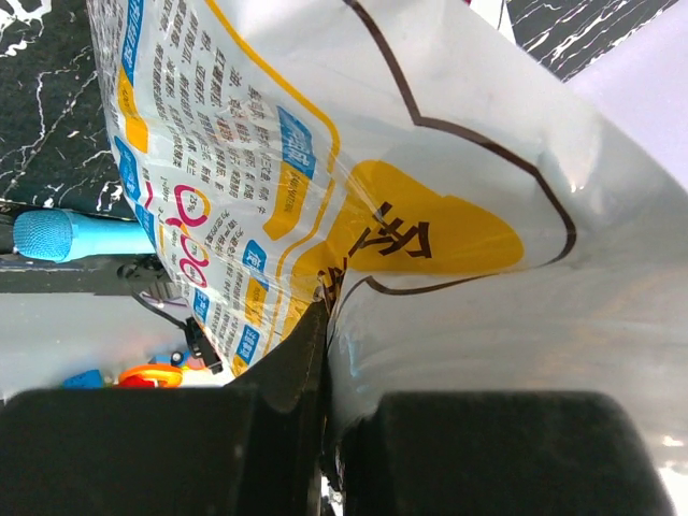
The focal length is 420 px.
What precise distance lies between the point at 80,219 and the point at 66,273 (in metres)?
0.12

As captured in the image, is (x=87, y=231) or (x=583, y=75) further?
(x=583, y=75)

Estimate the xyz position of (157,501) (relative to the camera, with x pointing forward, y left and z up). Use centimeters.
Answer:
(2.9, 1.2, -1.7)

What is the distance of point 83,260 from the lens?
0.46 metres

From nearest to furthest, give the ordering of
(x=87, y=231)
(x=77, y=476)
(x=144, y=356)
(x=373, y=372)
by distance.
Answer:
1. (x=77, y=476)
2. (x=373, y=372)
3. (x=87, y=231)
4. (x=144, y=356)

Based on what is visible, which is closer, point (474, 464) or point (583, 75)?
point (474, 464)

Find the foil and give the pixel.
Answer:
(430, 161)

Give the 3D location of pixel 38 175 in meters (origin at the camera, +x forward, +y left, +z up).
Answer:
(0.331, 0.237, 0.068)

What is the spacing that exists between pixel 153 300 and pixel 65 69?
381 mm

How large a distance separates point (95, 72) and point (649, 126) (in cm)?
66.0

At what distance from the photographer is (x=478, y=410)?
0.03 meters

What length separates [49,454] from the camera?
0.100 ft

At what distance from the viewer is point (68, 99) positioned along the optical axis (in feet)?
0.94

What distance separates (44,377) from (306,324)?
794mm

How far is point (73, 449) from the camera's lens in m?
0.03

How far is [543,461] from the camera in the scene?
0.100 ft

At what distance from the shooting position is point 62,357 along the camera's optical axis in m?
0.67

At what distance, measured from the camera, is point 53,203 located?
366mm
